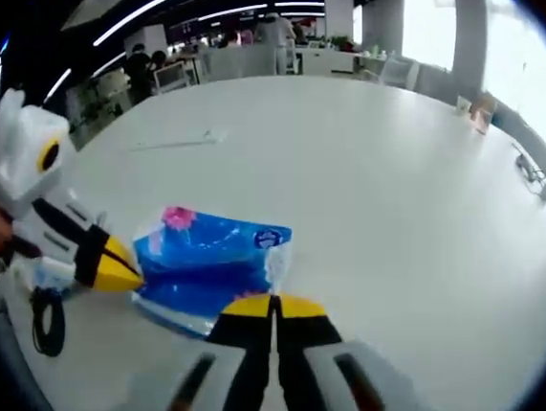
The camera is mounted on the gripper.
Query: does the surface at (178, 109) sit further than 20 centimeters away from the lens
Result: yep
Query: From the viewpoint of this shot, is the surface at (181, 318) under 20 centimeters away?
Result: yep
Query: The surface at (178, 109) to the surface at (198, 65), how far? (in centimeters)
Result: approximately 329.3 centimeters
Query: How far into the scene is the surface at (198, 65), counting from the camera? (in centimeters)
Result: approximately 276.6 centimeters
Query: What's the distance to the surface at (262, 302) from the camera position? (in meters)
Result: approximately 0.100 meters
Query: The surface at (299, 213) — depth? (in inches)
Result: approximately 8.5 inches
